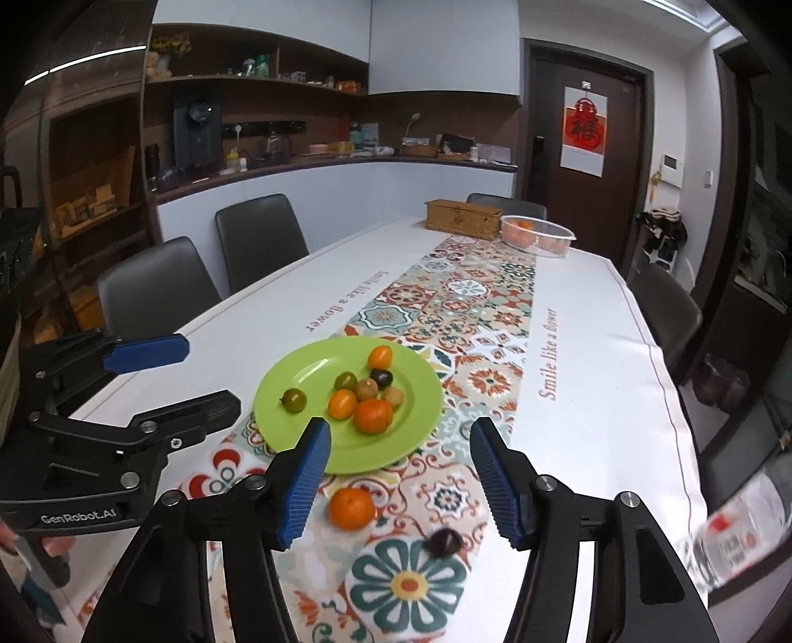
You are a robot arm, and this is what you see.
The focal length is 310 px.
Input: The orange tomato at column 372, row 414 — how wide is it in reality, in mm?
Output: 40
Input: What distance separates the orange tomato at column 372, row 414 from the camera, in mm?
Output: 301
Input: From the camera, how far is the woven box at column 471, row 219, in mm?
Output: 953
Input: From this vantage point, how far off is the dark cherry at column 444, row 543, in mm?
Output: 203
